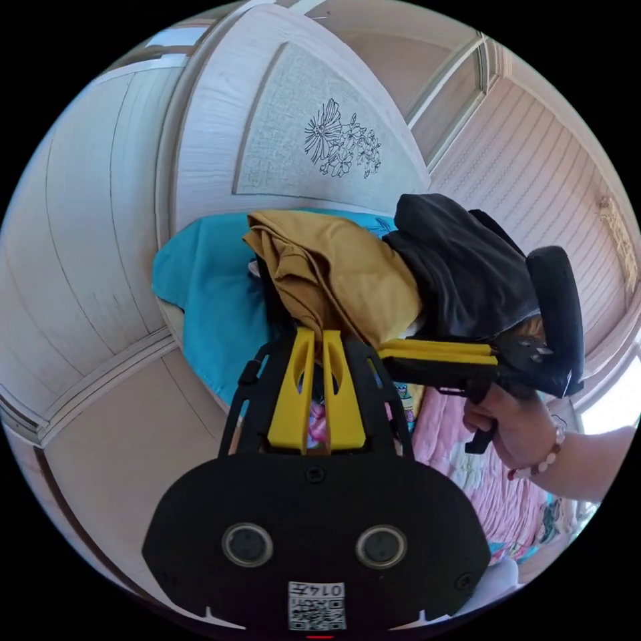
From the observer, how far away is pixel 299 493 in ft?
0.133

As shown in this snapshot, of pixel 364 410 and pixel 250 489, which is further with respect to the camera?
pixel 364 410

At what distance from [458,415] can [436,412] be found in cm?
7.3

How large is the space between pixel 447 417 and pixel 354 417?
0.380 m

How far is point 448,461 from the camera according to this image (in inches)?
10.30

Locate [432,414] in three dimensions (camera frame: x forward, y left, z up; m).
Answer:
(0.310, -0.218, -0.172)

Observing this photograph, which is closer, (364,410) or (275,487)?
(275,487)

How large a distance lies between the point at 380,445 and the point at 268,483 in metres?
0.040

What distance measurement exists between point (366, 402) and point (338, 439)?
20mm

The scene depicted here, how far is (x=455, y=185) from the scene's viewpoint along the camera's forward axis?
1339mm

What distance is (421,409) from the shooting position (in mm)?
323

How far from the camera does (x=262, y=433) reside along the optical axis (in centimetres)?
6.2

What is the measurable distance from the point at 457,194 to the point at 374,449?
7.959 feet

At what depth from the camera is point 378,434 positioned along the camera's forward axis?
0.203 feet

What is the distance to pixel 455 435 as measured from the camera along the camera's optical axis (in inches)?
11.55

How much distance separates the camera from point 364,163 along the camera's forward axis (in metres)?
0.609

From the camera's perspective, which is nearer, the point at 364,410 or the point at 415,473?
the point at 415,473

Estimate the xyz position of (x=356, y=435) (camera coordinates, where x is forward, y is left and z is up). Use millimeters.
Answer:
(62, -13, -40)

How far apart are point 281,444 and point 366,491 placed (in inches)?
1.33

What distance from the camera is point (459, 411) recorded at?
12.75 inches

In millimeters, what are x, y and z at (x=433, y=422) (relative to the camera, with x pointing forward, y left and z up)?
(301, -219, -187)
